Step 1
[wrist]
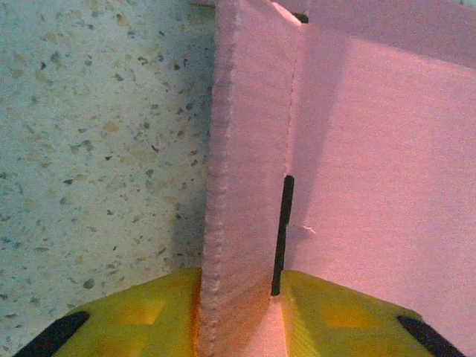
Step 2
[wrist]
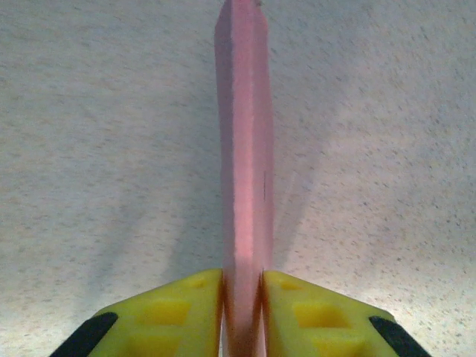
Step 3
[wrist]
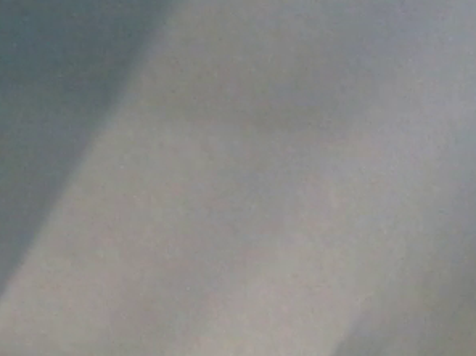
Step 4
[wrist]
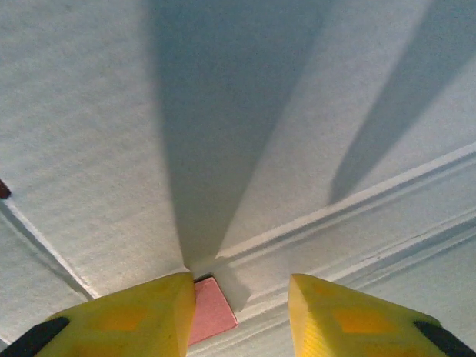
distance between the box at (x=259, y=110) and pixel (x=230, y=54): 0.015 m.
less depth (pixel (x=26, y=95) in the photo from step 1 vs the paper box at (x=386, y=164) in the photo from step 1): Pixel (x=26, y=95) in the photo from step 1.
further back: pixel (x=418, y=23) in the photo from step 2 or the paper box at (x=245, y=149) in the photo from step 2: Pixel (x=418, y=23) in the photo from step 2.
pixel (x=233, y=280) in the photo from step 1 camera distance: 0.080 m.
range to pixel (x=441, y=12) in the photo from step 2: 0.322 m.
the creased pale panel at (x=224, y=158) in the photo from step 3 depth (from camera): 0.117 m.
